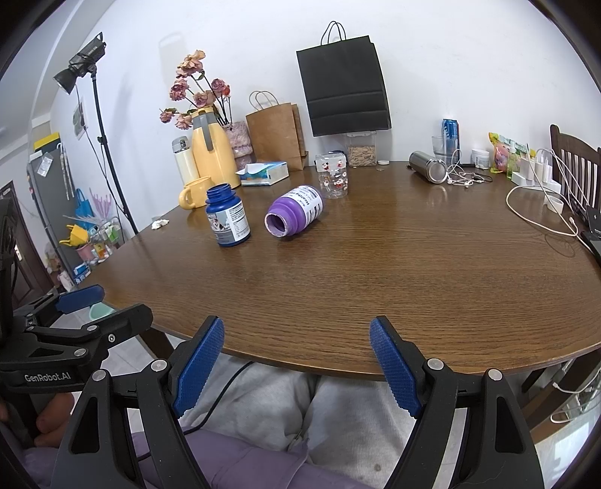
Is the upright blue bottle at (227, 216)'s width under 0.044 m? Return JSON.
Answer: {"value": false}
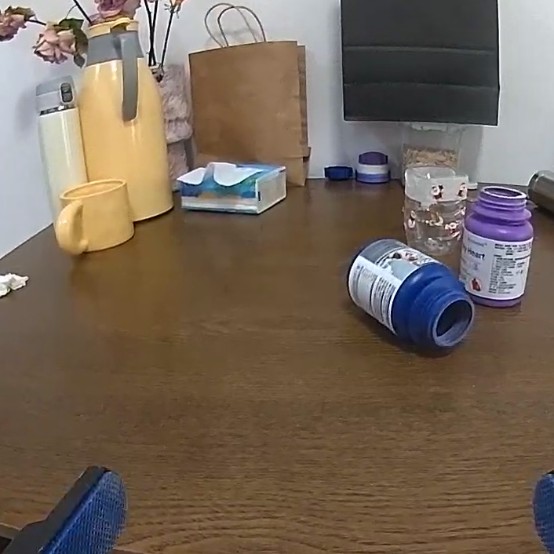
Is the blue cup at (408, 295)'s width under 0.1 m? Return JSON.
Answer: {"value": true}
